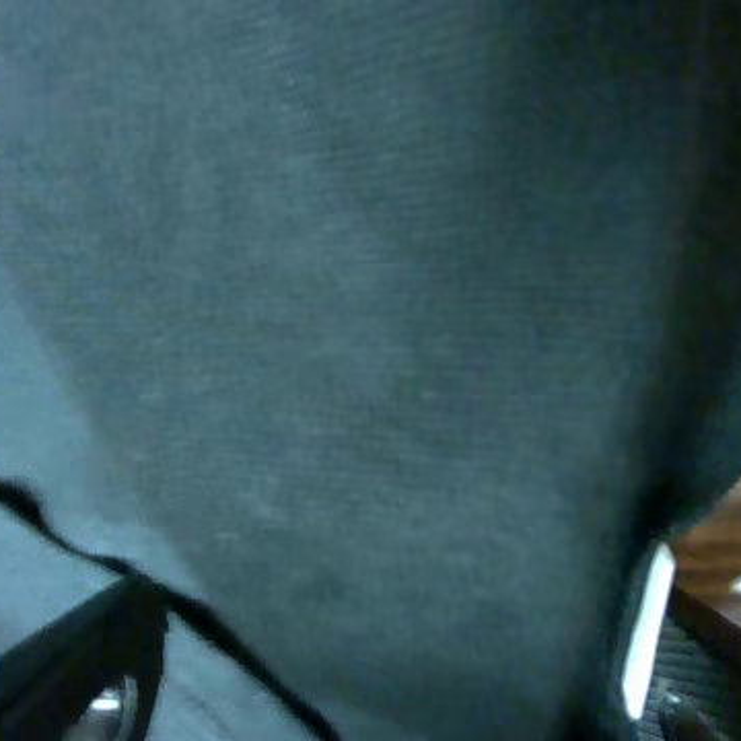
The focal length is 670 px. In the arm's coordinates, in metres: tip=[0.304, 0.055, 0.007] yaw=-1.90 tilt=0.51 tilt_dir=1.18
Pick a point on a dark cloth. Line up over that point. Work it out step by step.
Dark cloth: at (361, 285)
Going straight down, the gripper lands at: (414, 584)
Offset right in the picture ≈ -0.011 m
Offset up in the picture ≈ 0.044 m
Picture right, in the arm's axes = (cos(yaw), sin(yaw)) = (cos(-1.90), sin(-1.90)) = (-0.323, -0.946)
Picture up, in the arm's axes = (-sin(yaw), cos(yaw)) = (0.946, -0.323)
Move = offset right * picture right + offset up * picture up = -0.011 * (-0.323, -0.946) + 0.044 * (0.946, -0.323) = (0.045, -0.004) m
Goal = tip + move = (0.304, 0.055) + (0.045, -0.004) = (0.349, 0.051) m
Length of the move = sqrt(0.045^2 + (-0.004)^2) = 0.045 m
Already lined up (within 0.02 m)? 0.045 >= 0.02, so no
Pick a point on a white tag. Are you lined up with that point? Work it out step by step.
White tag: at (639, 665)
Going straight down, the gripper lands at: (414, 584)
Offset right in the picture ≈ 0.033 m
Offset up in the picture ≈ -0.003 m
Picture right, in the arm's axes = (cos(yaw), sin(yaw)) = (cos(-1.90), sin(-1.90)) = (-0.323, -0.946)
Picture up, in the arm's axes = (-sin(yaw), cos(yaw)) = (0.946, -0.323)
Move = offset right * picture right + offset up * picture up = 0.033 * (-0.323, -0.946) + (-0.003) * (0.946, -0.323) = (-0.013, -0.030) m
Goal = tip + move = (0.304, 0.055) + (-0.013, -0.030) = (0.291, 0.025) m
Length of the move = sqrt((-0.013)^2 + (-0.030)^2) = 0.033 m
Lined up (within 0.02 m)? 0.033 >= 0.02, so no
